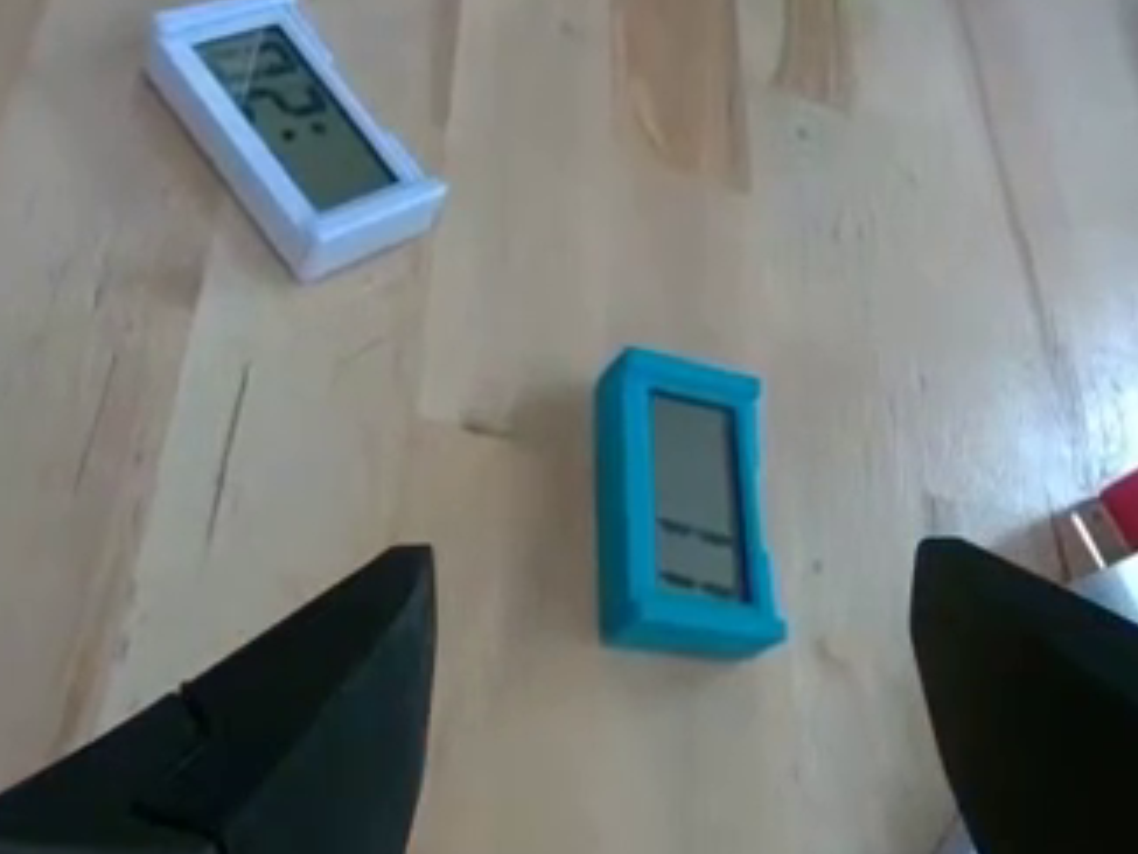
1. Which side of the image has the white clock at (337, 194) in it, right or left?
left
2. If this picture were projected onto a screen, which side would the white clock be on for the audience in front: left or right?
left
